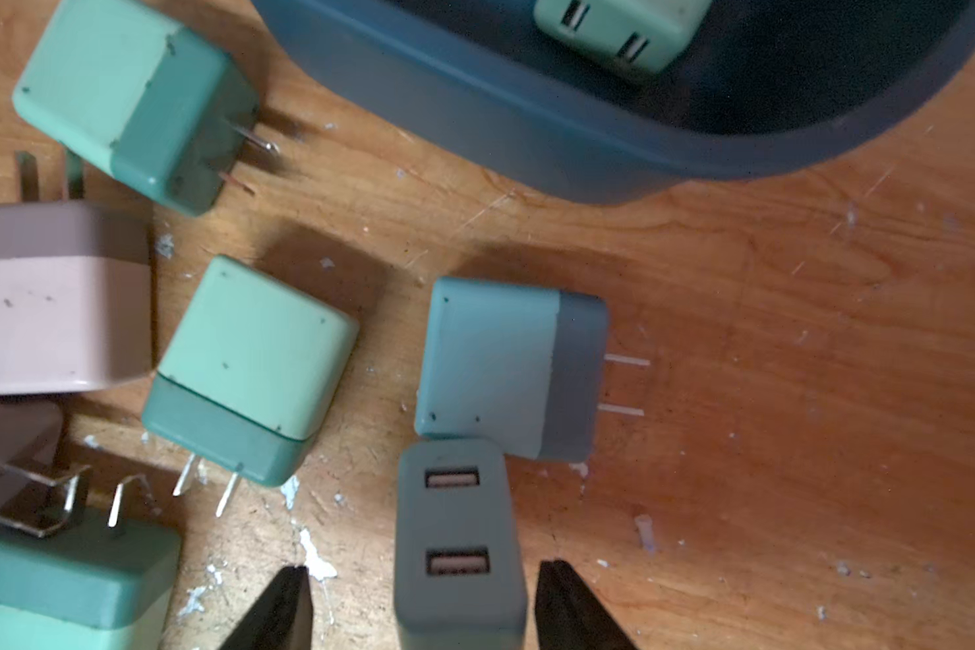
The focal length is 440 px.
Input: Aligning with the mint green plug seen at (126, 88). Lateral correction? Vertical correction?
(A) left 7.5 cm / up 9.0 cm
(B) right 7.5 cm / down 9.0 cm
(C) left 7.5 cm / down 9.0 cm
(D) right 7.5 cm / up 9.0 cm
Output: (A) left 7.5 cm / up 9.0 cm
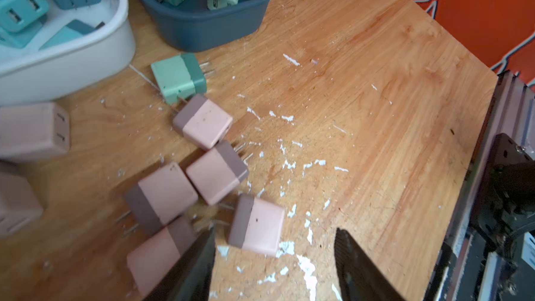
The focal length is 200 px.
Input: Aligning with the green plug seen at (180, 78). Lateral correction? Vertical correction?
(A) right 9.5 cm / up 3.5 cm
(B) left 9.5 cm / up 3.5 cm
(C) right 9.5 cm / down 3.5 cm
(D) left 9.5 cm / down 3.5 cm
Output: (B) left 9.5 cm / up 3.5 cm
